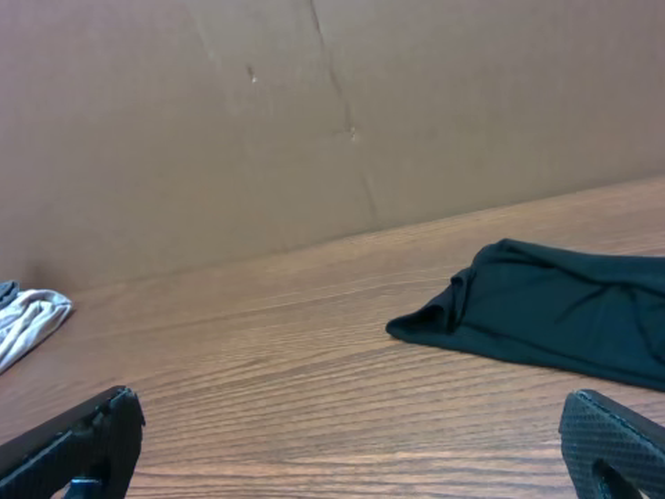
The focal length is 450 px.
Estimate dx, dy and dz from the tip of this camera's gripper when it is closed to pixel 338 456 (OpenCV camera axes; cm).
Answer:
(0.1, 11.3, 22.5)

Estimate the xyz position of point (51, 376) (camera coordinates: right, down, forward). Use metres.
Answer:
(-0.342, 0.155, 0.560)

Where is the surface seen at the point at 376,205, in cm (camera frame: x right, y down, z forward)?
(6.3, -6.2, 63.9)

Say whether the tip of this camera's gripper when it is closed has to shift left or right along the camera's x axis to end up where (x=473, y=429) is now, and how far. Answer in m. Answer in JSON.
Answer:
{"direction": "right", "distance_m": 0.093}

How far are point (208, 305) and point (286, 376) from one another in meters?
0.223

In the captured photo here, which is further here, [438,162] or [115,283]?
[115,283]

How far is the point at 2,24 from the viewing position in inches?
23.43

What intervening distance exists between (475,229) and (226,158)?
1.163ft

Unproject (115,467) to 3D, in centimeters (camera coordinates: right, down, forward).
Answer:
(-4.1, 4.2, 8.7)

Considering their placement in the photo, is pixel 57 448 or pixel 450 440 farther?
pixel 450 440

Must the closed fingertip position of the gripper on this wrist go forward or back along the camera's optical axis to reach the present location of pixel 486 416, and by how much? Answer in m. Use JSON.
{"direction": "forward", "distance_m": 0.215}

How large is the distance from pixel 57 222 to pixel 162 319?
0.955ft

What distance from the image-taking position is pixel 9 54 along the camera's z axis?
2.013ft

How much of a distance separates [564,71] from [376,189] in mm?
272

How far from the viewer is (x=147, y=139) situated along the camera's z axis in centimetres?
64.3

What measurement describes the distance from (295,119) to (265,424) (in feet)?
1.274

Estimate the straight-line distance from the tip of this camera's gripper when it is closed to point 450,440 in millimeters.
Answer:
241

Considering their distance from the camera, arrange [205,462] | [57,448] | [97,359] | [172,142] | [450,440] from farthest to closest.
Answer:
[172,142]
[97,359]
[205,462]
[450,440]
[57,448]

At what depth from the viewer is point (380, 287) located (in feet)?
1.674

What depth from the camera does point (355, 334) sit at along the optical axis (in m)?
0.443

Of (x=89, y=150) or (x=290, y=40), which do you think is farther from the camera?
(x=89, y=150)

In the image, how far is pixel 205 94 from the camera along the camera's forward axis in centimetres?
59.8

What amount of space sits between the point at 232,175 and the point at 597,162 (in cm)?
49.3

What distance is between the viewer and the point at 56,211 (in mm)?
731

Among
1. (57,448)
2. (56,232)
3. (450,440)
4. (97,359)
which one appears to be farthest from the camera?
(56,232)

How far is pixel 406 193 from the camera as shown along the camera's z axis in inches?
24.50

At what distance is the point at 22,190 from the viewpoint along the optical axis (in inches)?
28.41
